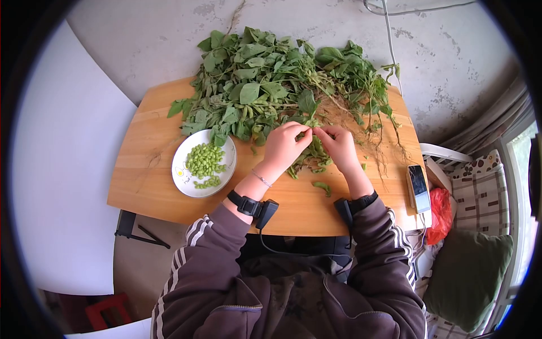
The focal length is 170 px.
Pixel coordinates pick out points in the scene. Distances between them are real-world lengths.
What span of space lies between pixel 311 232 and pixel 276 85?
39.4 centimetres

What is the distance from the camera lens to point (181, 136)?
48.5cm

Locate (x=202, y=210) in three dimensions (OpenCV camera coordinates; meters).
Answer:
(-0.206, 0.089, 0.432)

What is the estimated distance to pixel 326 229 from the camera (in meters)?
0.404

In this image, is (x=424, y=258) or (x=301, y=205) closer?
(x=301, y=205)

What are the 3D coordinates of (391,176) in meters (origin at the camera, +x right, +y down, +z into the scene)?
(0.339, -0.002, 0.440)

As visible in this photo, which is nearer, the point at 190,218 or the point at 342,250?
the point at 190,218

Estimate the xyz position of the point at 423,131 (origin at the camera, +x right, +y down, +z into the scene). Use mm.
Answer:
(951, -302, 812)

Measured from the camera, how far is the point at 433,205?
647mm

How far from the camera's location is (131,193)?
44.7cm

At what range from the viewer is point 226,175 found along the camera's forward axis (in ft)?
1.435

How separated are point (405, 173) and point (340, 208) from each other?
0.912 feet

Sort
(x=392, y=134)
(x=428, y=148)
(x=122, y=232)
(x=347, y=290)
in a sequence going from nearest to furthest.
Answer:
(x=347, y=290), (x=392, y=134), (x=428, y=148), (x=122, y=232)

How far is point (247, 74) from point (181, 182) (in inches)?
13.49

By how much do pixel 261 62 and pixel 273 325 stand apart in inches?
21.13

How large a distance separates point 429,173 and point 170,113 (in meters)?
1.237

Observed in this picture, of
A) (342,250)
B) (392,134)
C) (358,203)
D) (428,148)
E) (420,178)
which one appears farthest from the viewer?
(428,148)

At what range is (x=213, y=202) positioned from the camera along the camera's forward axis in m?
0.436

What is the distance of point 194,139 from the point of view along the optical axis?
1.569 feet

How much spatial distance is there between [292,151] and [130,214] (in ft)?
3.609

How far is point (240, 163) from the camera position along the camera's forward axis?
45.9 cm

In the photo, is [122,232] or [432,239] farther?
[122,232]

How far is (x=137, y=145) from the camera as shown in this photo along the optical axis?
0.495 metres
